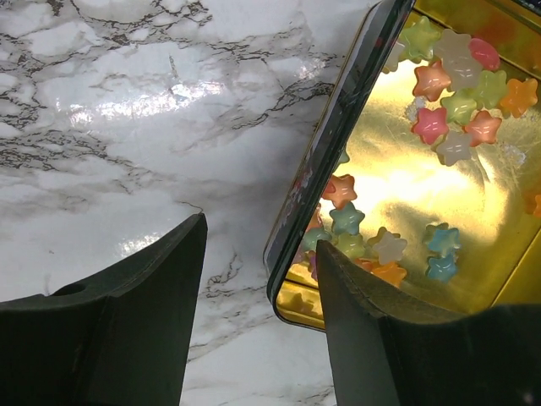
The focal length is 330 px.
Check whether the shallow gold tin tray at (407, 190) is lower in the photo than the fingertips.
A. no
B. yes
A. no
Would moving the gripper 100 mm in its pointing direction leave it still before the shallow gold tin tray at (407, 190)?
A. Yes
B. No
B. No
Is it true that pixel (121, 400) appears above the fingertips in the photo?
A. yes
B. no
B. no
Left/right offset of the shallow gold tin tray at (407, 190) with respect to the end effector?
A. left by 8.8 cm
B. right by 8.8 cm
B. right by 8.8 cm
